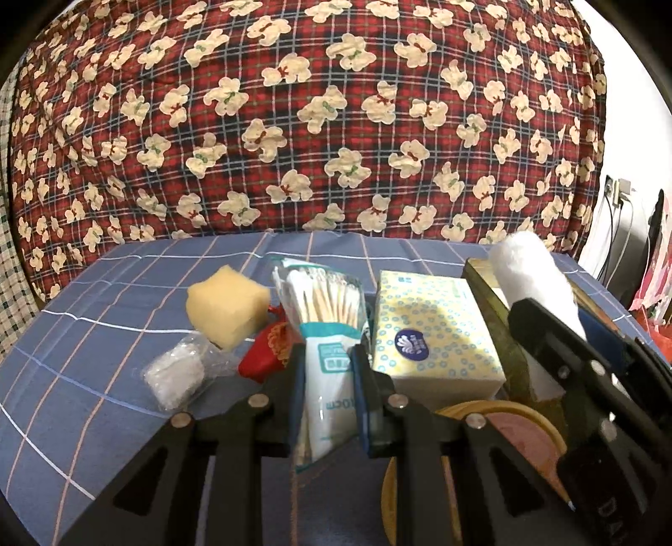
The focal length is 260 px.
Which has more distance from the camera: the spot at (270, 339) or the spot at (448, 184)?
The spot at (448, 184), it's more distant.
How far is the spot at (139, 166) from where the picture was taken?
Looks like 33.9 cm.
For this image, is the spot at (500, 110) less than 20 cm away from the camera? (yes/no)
no
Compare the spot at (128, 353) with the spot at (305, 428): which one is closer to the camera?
It looks like the spot at (305, 428) is nearer.
